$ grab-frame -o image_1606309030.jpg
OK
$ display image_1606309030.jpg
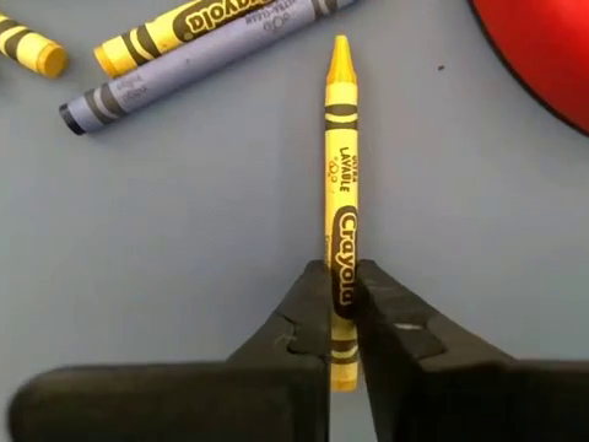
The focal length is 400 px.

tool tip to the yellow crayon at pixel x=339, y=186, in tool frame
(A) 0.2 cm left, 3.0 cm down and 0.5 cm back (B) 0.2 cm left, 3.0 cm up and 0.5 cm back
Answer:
B
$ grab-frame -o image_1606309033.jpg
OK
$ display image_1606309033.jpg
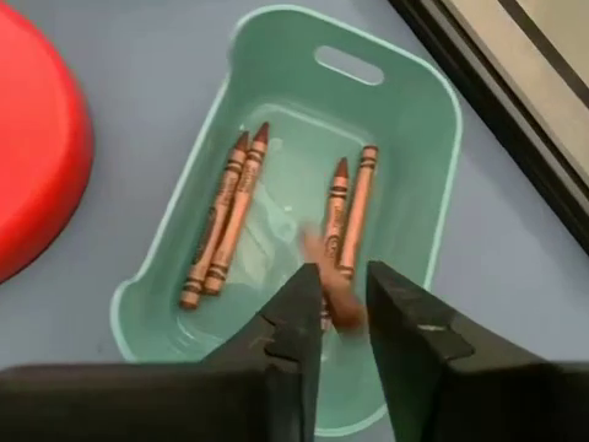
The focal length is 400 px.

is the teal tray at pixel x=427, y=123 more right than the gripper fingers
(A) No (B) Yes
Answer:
B
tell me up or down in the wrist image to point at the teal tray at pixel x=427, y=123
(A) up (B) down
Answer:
A
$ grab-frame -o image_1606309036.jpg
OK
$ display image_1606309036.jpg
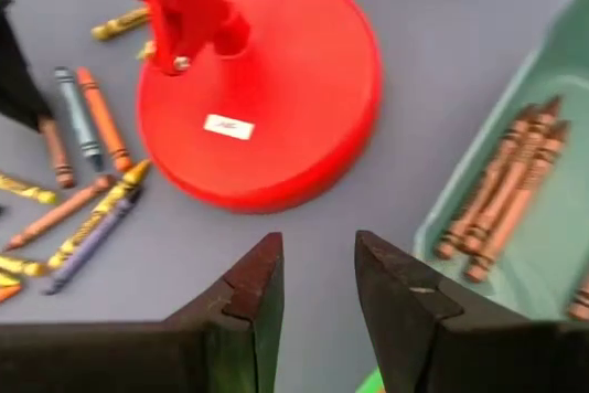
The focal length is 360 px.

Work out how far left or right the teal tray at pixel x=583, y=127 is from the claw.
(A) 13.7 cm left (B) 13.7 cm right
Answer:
B
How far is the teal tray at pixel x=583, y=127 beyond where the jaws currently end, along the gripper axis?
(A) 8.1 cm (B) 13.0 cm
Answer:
A
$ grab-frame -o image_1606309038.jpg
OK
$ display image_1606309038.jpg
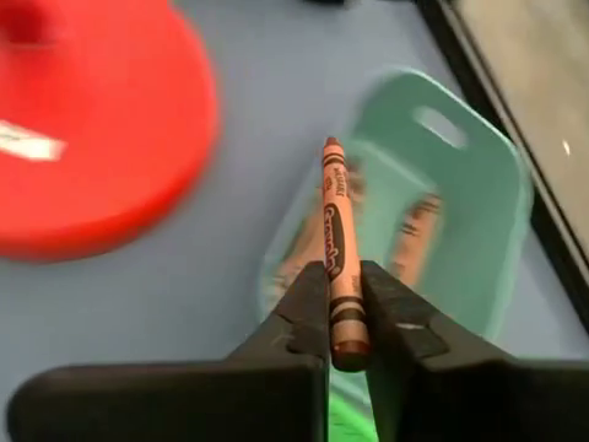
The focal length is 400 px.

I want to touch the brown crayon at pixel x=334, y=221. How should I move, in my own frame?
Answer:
0.2 cm left, 1.4 cm up and 1.2 cm forward
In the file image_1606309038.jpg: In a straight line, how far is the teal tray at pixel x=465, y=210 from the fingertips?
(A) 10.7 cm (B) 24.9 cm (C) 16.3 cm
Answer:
C
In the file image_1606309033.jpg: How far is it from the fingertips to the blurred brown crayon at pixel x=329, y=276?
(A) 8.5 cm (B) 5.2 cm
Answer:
A
